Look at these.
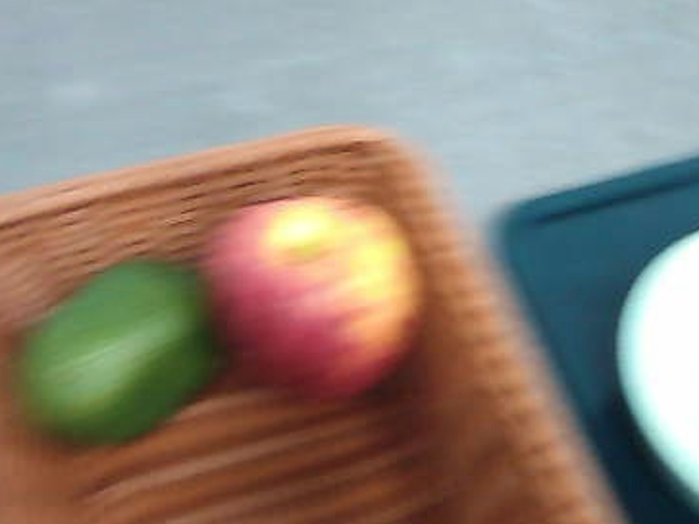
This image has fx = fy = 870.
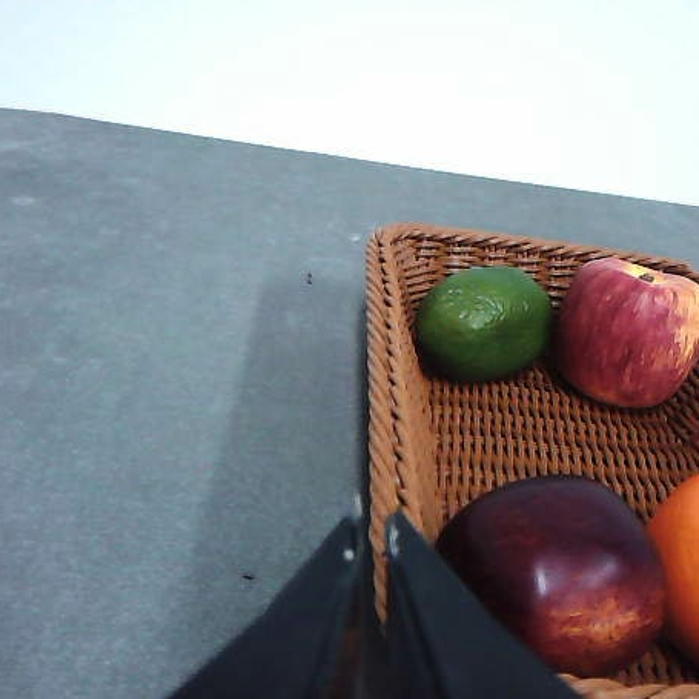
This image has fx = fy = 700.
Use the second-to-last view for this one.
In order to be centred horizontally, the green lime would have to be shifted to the right.
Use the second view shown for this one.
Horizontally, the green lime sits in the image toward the right.
